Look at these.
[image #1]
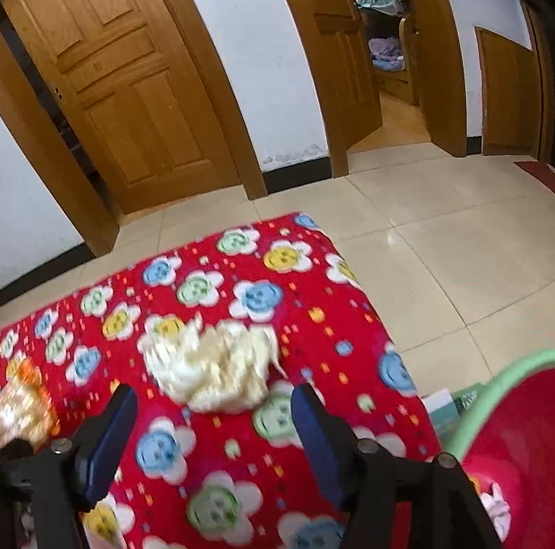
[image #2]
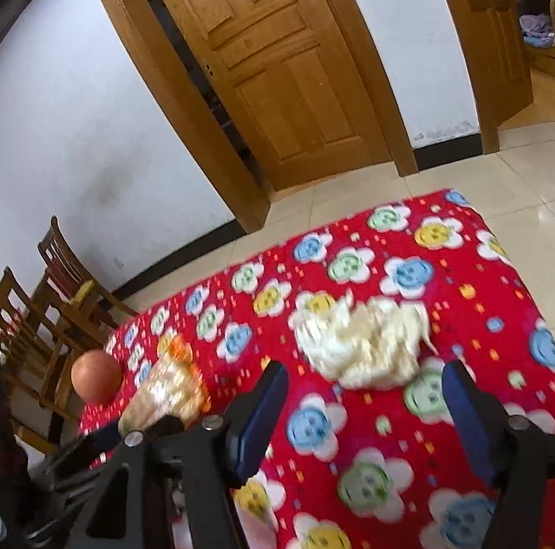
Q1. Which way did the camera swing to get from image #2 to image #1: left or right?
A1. right

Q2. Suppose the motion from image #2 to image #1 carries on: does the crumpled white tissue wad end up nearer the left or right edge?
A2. left

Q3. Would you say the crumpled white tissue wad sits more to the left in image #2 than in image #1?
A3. no

